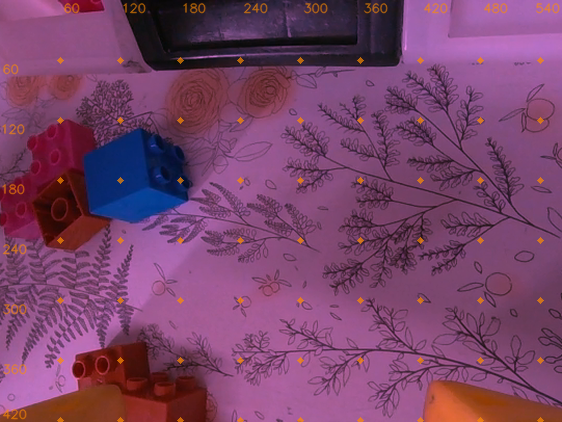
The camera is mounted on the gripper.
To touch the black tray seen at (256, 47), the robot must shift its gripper 0.6 centimetres to the left, 7.7 centimetres up and 12.0 centimetres forward.
